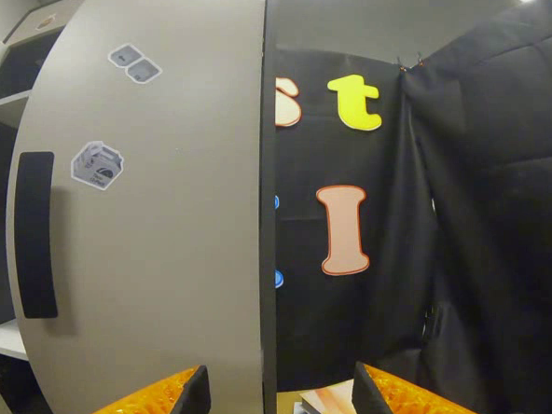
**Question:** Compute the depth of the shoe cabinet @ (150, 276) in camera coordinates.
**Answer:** Around 0.249 m.

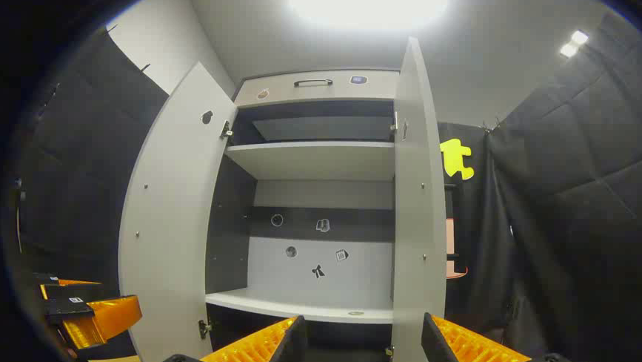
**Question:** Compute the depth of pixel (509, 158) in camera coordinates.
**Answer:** Around 0.947 m.

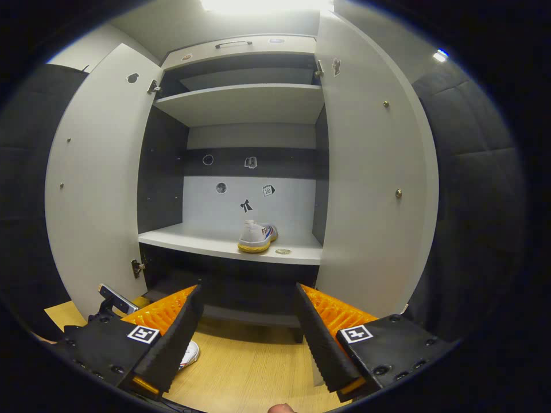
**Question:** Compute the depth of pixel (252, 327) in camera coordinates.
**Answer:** Around 0.450 m.

